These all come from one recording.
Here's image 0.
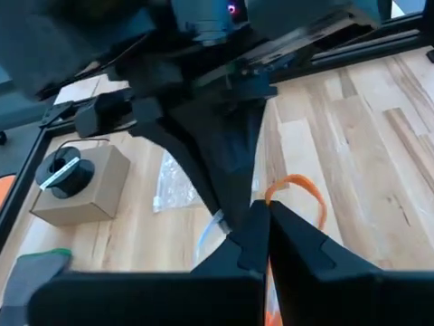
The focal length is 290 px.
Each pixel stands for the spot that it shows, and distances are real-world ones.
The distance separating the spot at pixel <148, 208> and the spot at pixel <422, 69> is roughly 18.5 in.
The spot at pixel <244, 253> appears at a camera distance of 2.5 in.
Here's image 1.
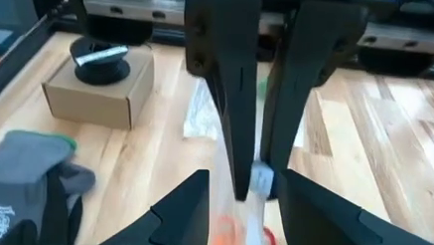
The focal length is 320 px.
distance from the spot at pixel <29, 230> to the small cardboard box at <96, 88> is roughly 6.7 in
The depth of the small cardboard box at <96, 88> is 15.1 in.
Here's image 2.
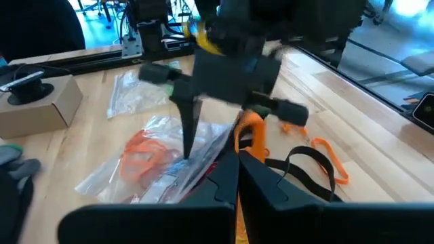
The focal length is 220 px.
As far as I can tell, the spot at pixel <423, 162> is 11.0 in from the camera.
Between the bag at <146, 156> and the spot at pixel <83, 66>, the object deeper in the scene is the spot at pixel <83, 66>.
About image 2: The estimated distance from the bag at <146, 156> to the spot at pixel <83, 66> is 14.5 in.
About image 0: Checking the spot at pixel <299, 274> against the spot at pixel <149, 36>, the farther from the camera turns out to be the spot at pixel <149, 36>.
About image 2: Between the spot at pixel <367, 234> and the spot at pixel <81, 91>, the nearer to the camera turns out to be the spot at pixel <367, 234>.
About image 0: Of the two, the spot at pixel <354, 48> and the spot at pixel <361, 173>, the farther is the spot at pixel <354, 48>.
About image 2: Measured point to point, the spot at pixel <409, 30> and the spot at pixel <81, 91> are 153.4 in apart.
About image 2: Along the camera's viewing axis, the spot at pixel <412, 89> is 73.3 in out.
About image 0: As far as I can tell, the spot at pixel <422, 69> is 16.9 in from the camera.
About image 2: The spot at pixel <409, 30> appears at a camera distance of 113.7 in.
